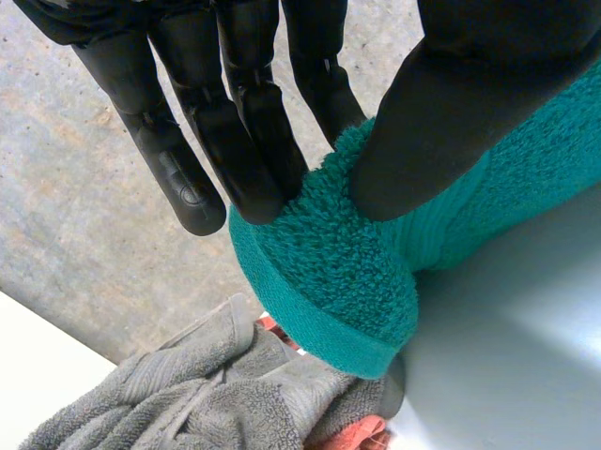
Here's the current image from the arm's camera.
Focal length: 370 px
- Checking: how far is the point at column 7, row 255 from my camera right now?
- The point at column 7, row 255 sits about 58.4 centimetres away.
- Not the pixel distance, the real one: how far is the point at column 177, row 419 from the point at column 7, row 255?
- 51.5 centimetres or so.
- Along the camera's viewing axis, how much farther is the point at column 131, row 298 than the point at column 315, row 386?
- Roughly 39.0 centimetres farther from the camera.
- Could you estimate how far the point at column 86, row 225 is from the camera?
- 59.9 centimetres, roughly.
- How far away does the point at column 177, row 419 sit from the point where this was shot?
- 25.3 centimetres, roughly.
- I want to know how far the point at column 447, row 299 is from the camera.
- The camera is 27.6 centimetres from the point at column 447, row 299.
